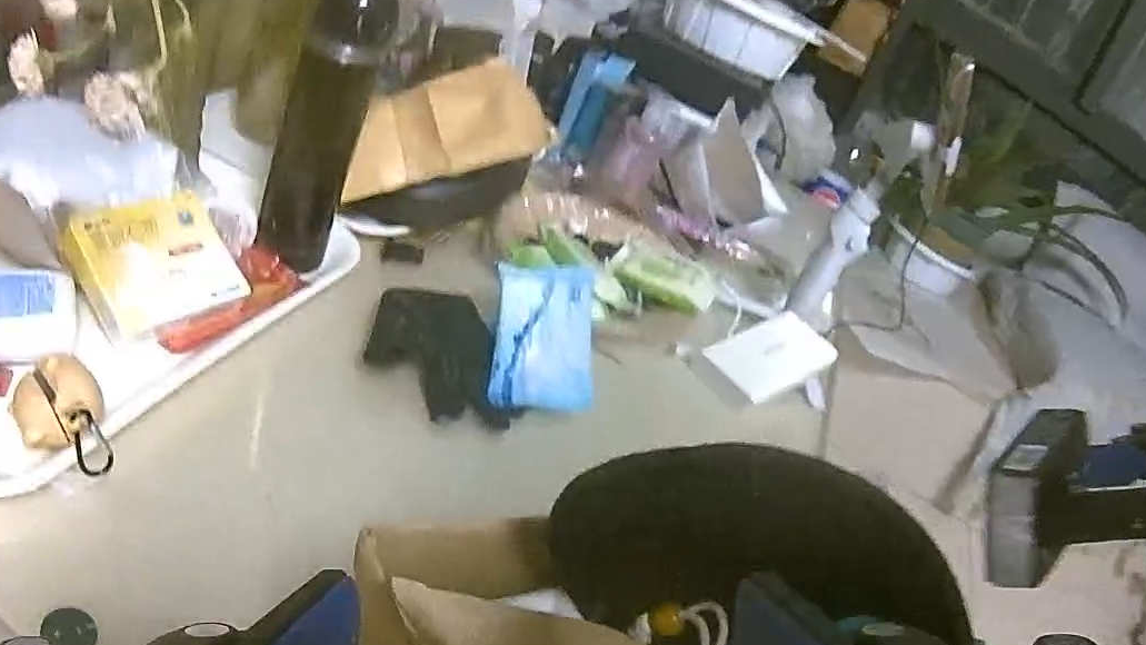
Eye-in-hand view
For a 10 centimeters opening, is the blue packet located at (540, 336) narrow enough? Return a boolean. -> True
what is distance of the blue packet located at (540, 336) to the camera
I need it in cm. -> From the viewpoint of this photo, the blue packet located at (540, 336) is 62.0 centimeters away.
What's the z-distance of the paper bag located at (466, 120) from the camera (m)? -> The estimated depth of the paper bag located at (466, 120) from the camera is 0.711 meters.
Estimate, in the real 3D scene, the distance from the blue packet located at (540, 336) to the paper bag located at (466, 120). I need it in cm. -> The direct distance between the blue packet located at (540, 336) and the paper bag located at (466, 120) works out to 23.3 centimeters.
